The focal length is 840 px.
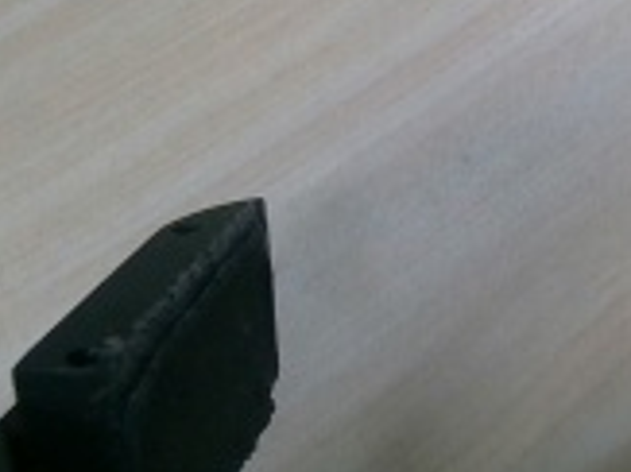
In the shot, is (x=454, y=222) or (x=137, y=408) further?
(x=454, y=222)

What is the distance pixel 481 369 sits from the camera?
0.129 meters

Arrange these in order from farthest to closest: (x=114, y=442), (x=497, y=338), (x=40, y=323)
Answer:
(x=40, y=323) → (x=497, y=338) → (x=114, y=442)

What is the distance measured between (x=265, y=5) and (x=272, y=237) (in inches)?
1.80

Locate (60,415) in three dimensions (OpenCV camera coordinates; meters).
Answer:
(-0.019, 0.014, 0.072)

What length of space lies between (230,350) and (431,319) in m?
0.051

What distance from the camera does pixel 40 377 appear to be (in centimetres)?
7.1

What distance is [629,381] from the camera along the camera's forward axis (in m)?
0.123

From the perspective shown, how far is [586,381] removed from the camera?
0.408 ft

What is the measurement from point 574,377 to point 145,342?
0.074 meters

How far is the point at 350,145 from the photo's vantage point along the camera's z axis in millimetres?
147

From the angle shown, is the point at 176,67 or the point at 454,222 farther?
the point at 176,67

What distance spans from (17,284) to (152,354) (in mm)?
86

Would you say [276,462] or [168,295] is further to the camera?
[276,462]

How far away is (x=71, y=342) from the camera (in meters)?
0.075

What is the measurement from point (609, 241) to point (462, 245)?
0.024 metres

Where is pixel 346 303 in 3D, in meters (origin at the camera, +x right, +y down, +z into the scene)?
(0.006, 0.011, 0.138)

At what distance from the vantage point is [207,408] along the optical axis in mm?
85

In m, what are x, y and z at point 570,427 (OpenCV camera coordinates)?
(0.038, 0.029, 0.123)

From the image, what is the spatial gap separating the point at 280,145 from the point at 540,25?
0.051 metres

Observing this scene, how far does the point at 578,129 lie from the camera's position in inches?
5.40

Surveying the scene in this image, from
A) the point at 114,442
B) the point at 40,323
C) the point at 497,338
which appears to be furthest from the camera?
the point at 40,323

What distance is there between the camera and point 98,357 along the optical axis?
0.073 metres
